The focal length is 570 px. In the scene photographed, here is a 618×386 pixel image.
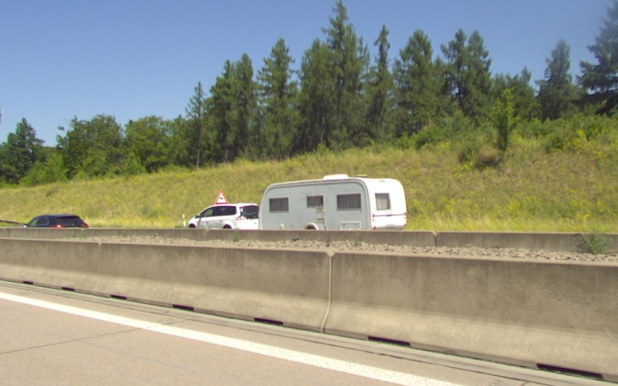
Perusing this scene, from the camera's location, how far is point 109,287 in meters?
10.7

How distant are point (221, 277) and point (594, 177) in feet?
85.8

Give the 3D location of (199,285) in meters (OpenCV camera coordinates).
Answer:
(-1.73, 1.43, 9.01)

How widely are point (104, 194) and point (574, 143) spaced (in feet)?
165

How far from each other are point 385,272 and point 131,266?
5.58 metres

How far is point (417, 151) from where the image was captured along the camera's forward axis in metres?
42.4

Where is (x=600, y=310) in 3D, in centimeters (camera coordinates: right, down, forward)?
(264, 104, 509)

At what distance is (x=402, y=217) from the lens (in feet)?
67.4

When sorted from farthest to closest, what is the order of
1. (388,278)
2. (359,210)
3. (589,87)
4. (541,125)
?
(589,87) → (541,125) → (359,210) → (388,278)

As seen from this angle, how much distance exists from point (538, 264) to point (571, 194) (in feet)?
83.9

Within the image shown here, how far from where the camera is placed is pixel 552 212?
27970 millimetres

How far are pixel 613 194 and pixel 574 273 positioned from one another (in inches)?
993

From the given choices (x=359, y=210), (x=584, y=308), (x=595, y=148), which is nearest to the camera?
(x=584, y=308)

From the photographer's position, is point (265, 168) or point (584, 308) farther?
point (265, 168)

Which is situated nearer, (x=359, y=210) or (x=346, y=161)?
(x=359, y=210)

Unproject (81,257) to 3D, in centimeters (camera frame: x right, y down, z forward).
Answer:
(-463, 129, 1168)

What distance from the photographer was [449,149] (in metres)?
38.6

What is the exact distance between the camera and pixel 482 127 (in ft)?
135

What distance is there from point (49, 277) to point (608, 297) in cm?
1122

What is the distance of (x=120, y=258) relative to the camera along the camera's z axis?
10.7 m

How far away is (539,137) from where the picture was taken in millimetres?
33805

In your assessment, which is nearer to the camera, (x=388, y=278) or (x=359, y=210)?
(x=388, y=278)

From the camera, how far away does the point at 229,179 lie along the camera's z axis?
170 ft
